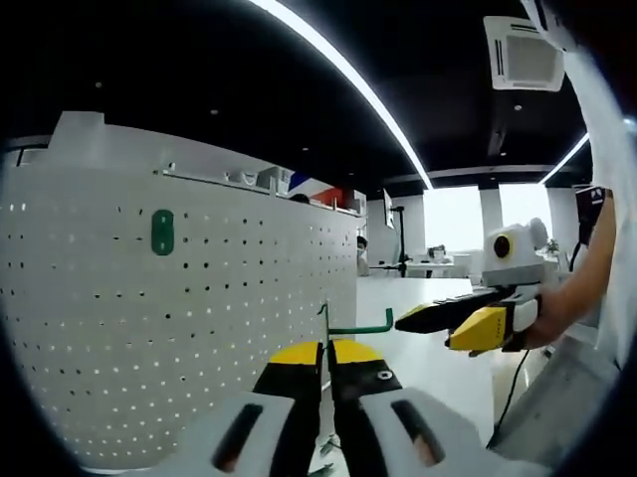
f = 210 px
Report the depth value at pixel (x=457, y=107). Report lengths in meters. The camera sees pixel (x=457, y=107) at a depth of 2.06 m.
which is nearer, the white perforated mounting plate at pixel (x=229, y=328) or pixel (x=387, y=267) In this photo, of the white perforated mounting plate at pixel (x=229, y=328) and pixel (x=387, y=267), the one closer to the camera is the white perforated mounting plate at pixel (x=229, y=328).
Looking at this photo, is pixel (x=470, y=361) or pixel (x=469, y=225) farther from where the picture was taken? Given pixel (x=470, y=361) and pixel (x=469, y=225), the farther one from the lens is pixel (x=469, y=225).
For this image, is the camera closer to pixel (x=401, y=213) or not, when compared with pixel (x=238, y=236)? no
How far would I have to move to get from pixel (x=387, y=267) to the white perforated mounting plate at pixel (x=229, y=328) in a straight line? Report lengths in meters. The Euclidean distance from pixel (x=387, y=267) to the white perforated mounting plate at pixel (x=229, y=328) measures 2.03 m.
